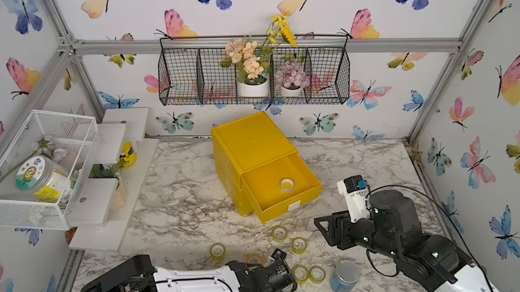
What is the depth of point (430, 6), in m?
0.887
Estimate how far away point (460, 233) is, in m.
1.001
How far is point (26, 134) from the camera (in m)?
0.739
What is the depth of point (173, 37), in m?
0.959
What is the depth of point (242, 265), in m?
0.635
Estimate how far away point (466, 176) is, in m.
0.967
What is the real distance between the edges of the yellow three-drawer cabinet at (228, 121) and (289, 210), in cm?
34.5
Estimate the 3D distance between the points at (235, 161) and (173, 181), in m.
0.335
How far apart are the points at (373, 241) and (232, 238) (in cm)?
47.5
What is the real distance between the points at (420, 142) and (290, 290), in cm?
88.9
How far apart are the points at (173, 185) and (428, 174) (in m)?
0.944
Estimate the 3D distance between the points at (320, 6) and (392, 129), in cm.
58.7
